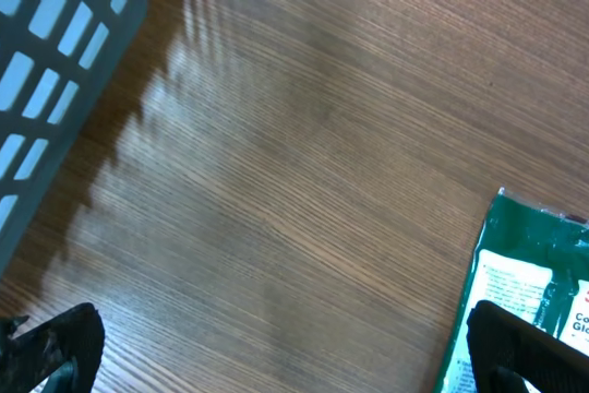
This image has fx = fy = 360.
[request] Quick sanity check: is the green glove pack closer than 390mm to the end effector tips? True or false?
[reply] True.
